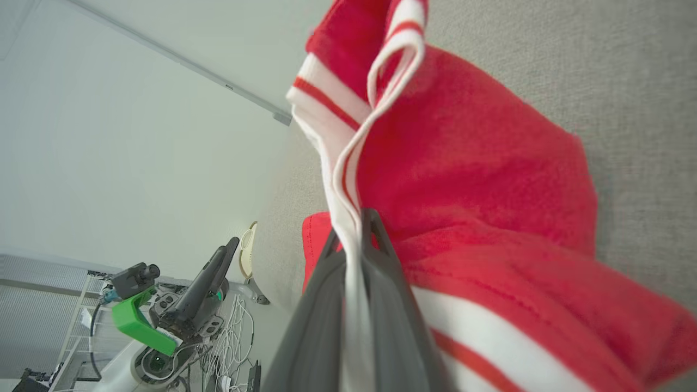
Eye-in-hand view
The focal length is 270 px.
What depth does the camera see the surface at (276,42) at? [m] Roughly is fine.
It's roughly 0.89 meters from the lens.

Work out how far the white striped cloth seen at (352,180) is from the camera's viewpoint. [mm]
Roughly 93 millimeters.

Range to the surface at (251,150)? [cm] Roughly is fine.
138 centimeters or so.

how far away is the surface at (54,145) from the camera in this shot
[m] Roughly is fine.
0.95 meters, roughly.

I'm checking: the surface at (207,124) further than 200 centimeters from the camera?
No.

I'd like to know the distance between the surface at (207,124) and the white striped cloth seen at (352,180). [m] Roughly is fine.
Roughly 1.37 meters.

